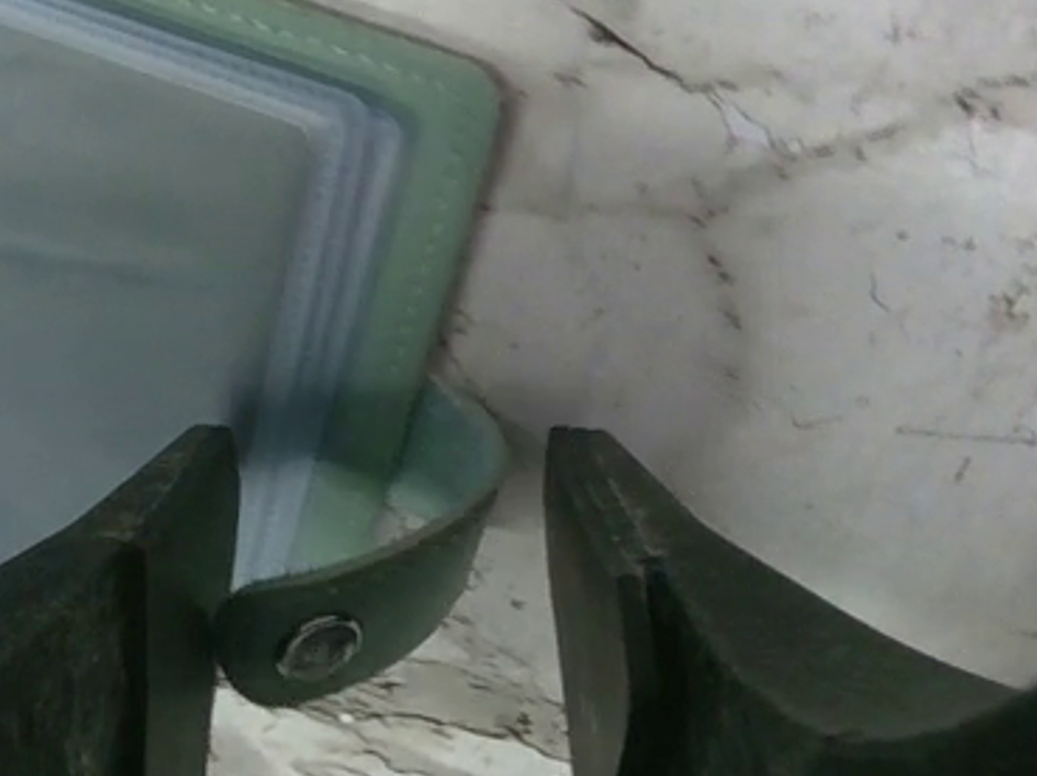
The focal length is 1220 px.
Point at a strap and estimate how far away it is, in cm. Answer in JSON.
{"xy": [330, 622], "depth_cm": 13.1}
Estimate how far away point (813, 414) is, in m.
0.144
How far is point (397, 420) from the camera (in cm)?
15.5
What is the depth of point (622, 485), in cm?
11.8
